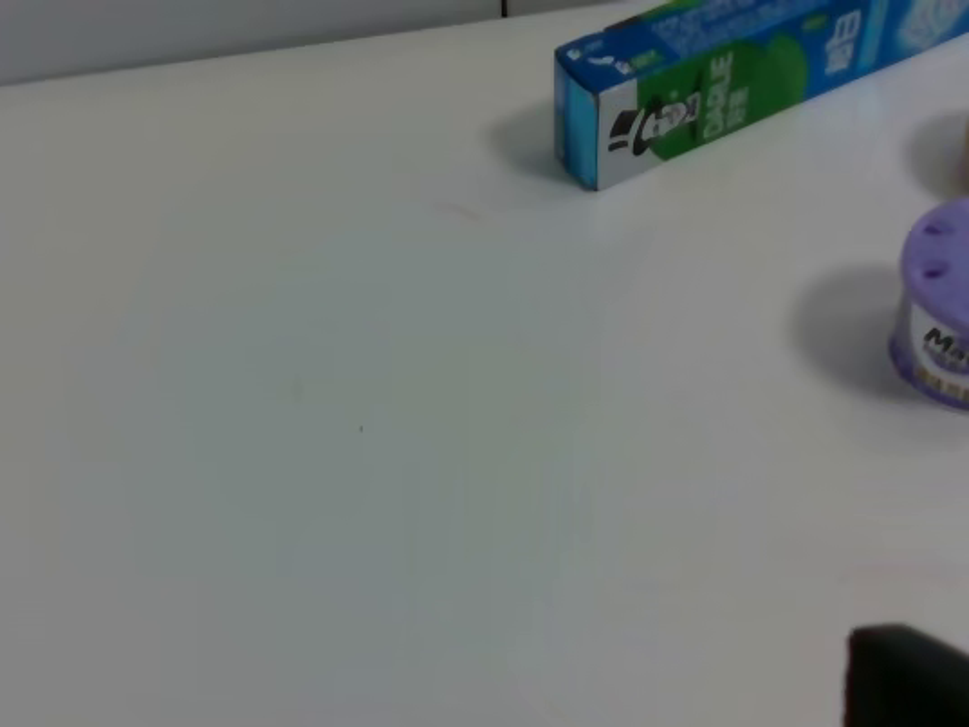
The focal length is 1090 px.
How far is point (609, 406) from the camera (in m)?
0.47
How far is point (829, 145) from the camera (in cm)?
55.9
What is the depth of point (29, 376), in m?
0.51
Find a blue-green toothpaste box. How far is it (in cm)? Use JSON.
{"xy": [717, 92], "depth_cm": 54.0}
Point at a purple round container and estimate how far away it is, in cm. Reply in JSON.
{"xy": [937, 307], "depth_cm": 41.4}
